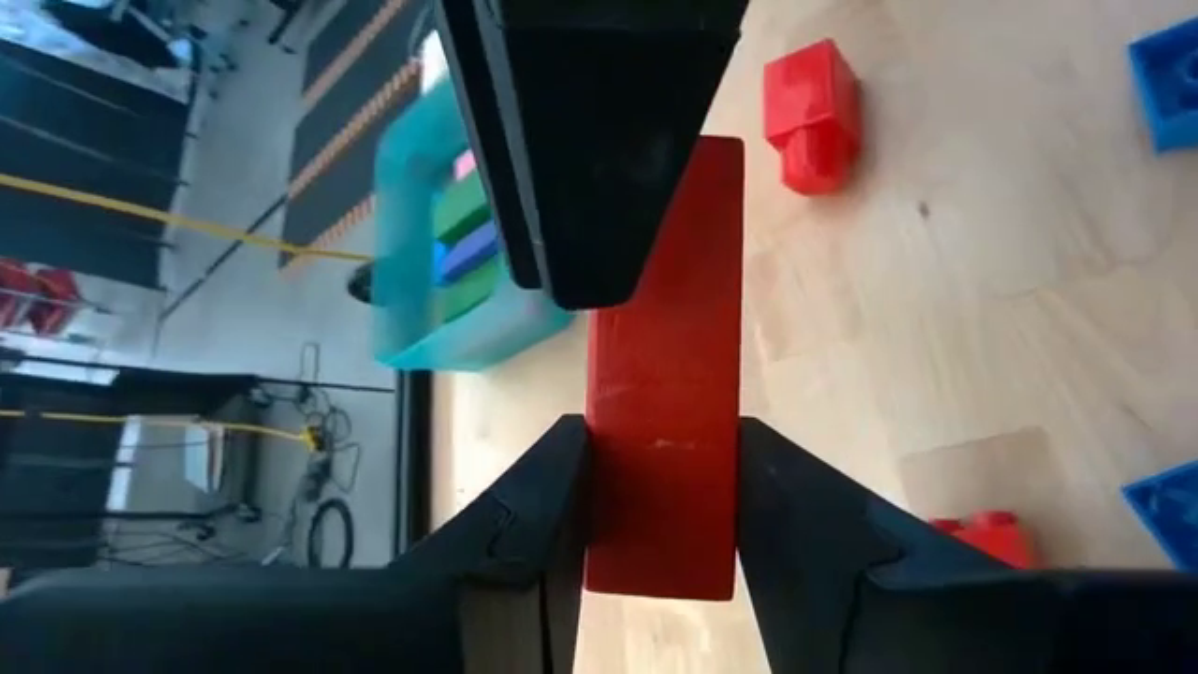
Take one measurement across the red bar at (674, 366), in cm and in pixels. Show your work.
Real size ≈ 2.3 cm
Endpoints: (589, 365), (739, 368)
Size in pixels = √((739 − 589)² + (368 − 365)²) = 150 px
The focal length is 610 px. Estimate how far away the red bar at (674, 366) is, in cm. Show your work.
Depth = focal length × real size / size in pixels = 610 × 2.3 / 150 = 9.4 cm
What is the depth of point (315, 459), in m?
2.35
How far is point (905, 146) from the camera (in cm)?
25.2
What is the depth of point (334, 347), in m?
2.48
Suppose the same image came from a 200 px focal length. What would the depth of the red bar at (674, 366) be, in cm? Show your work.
Depth = focal length × real size / size in pixels = 200 × 2.3 / 150 = 3.1 cm
